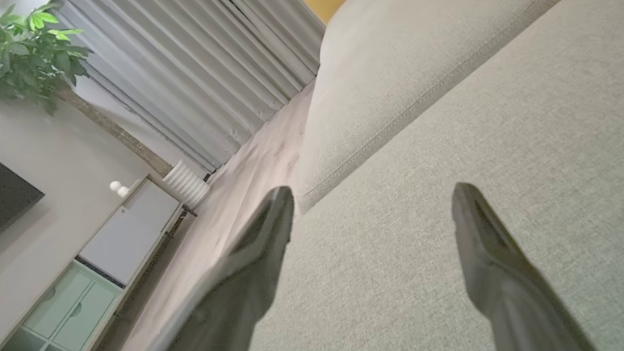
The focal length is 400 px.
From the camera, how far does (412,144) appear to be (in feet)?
1.284

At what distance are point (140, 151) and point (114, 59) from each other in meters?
1.040

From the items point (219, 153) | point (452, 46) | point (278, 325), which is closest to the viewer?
point (278, 325)

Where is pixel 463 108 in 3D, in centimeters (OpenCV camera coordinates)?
(14.4, -6.4, 36.1)

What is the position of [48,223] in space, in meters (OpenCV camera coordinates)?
(-1.676, 0.309, 2.772)

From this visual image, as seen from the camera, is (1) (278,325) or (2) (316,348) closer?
(2) (316,348)

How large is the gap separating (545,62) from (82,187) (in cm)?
337.3

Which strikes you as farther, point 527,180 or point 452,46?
point 452,46

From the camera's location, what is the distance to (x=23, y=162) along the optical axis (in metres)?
2.910

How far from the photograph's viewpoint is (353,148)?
639 mm

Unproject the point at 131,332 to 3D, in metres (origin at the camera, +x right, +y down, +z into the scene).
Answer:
(-0.974, 0.856, 2.324)

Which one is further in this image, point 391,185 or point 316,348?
point 391,185

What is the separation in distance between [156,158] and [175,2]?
137.8 cm

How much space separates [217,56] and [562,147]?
386.5 centimetres

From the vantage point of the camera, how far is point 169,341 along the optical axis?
0.070 m

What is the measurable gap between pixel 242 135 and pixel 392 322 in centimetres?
397.0

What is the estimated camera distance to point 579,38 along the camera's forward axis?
0.294 m

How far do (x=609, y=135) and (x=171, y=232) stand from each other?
11.678ft

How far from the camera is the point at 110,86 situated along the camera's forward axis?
157.20 inches

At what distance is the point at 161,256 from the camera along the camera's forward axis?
319.9cm

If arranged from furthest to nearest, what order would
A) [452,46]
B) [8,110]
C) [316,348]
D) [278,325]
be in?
[8,110] → [452,46] → [278,325] → [316,348]

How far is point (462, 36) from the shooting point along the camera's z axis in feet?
1.892

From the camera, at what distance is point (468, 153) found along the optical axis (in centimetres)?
29.7
